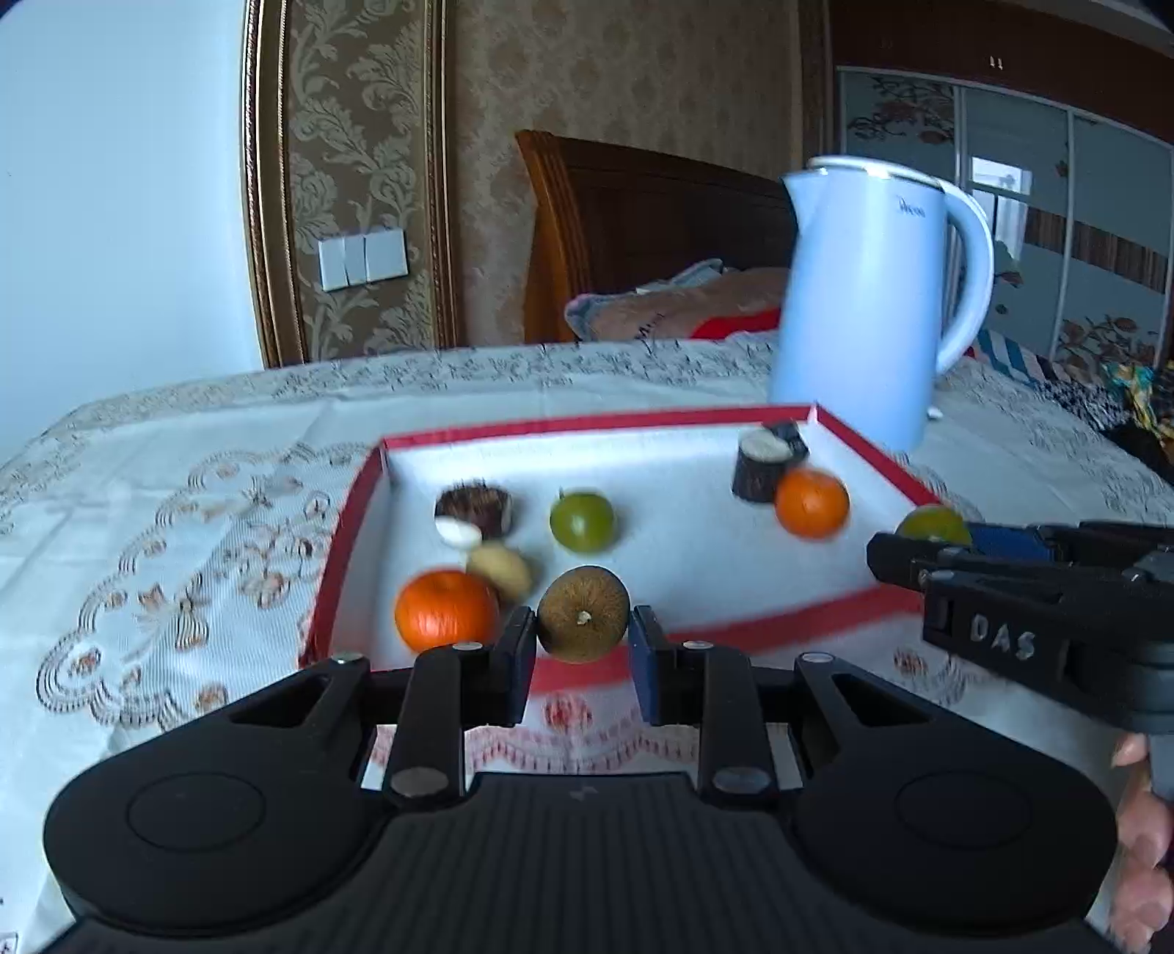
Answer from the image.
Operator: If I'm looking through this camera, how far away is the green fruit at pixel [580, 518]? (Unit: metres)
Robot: 0.274
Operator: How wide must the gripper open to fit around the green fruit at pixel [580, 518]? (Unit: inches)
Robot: 1.3
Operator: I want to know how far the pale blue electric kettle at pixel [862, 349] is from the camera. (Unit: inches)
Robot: 14.9
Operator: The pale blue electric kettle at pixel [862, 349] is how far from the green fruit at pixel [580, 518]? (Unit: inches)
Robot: 10.7
